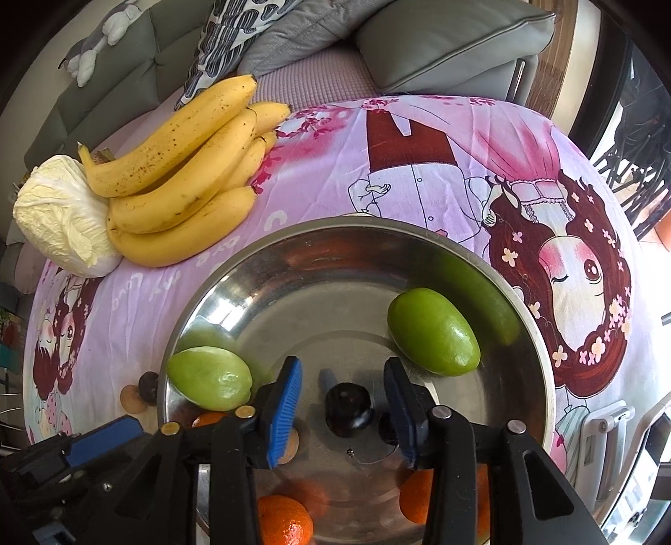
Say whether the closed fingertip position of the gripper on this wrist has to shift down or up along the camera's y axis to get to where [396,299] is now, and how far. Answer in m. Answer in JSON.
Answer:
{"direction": "up", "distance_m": 0.034}

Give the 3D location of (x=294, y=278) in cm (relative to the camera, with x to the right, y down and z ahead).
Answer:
(-3.0, -1.1, 16.9)

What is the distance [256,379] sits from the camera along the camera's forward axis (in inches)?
6.21

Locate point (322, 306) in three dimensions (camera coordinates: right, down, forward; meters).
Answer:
(-0.011, 0.007, 0.168)

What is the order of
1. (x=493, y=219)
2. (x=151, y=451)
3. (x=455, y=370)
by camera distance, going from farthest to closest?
(x=493, y=219) → (x=455, y=370) → (x=151, y=451)

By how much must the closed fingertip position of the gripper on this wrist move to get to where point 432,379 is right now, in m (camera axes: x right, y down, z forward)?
(0.054, 0.013, 0.012)

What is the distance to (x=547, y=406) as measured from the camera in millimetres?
93

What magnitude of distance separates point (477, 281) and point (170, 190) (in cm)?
22.8

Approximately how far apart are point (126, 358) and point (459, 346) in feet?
0.906

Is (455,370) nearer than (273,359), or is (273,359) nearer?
(455,370)

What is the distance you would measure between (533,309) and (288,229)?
170 millimetres

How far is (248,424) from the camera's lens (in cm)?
7.4

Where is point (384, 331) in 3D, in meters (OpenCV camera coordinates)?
(0.027, 0.022, 0.156)

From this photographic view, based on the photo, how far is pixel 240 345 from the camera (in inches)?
6.54

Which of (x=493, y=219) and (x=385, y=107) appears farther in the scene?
(x=385, y=107)

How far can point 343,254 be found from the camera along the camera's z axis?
160mm

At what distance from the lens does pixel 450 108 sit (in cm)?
22.8

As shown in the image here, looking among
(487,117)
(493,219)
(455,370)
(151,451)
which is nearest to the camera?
(151,451)

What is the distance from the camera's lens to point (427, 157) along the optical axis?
0.662 feet

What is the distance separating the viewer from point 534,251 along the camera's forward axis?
149 millimetres

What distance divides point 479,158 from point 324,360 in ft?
0.736

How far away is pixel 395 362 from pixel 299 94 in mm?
388

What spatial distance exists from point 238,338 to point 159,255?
123mm

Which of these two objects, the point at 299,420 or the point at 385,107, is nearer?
the point at 299,420

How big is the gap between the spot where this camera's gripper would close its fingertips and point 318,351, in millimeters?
33

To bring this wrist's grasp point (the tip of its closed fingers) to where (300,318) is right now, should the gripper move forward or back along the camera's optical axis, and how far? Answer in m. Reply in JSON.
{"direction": "forward", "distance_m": 0.038}

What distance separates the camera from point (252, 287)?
16.3 cm
